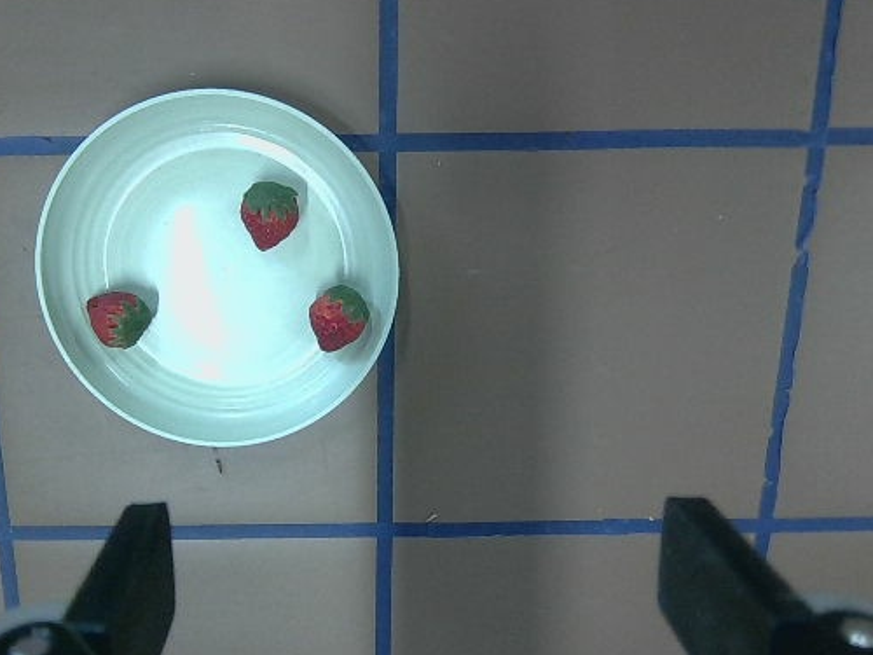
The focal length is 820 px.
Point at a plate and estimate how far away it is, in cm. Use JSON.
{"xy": [227, 367], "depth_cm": 48.1}
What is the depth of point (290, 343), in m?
0.478
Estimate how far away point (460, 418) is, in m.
0.497
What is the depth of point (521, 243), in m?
0.470
